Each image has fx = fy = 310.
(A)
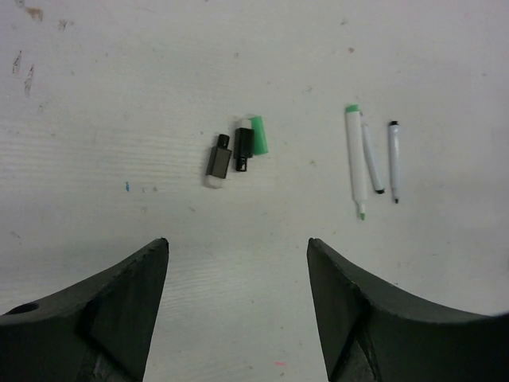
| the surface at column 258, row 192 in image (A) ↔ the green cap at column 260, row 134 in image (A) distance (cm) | 4.8 |
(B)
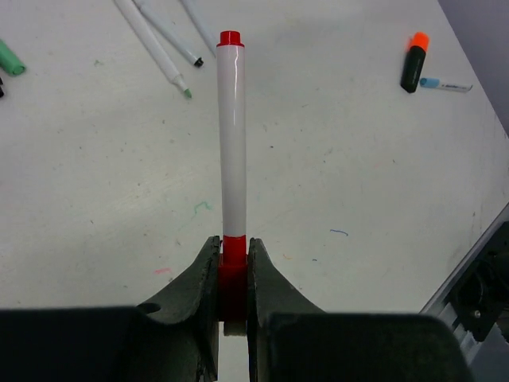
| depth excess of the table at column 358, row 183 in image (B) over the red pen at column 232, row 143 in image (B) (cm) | 25.3 |
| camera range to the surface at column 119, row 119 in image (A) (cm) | 21.0 |
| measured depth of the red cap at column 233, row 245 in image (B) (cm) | 11.2 |
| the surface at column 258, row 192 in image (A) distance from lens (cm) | 25.8 |
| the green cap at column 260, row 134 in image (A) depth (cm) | 24.8 |
